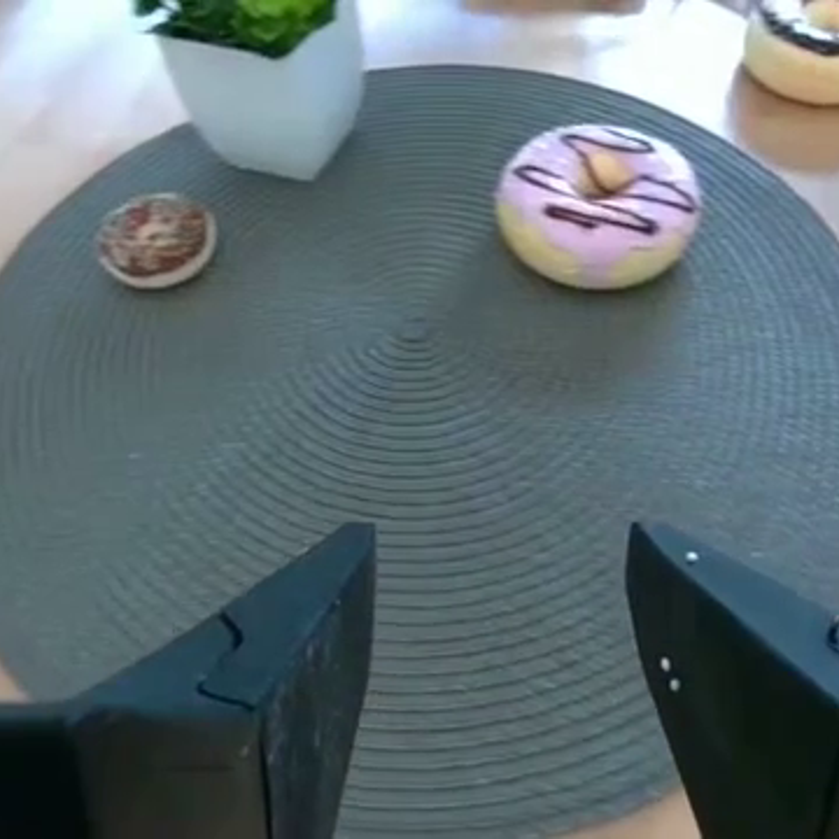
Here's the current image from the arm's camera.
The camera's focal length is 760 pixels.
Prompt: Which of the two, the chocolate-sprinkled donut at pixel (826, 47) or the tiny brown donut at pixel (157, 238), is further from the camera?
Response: chocolate-sprinkled donut

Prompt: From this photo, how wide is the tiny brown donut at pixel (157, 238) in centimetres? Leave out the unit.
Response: 5.0

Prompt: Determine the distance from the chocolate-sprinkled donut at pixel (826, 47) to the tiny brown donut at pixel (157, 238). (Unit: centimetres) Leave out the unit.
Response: 34.1

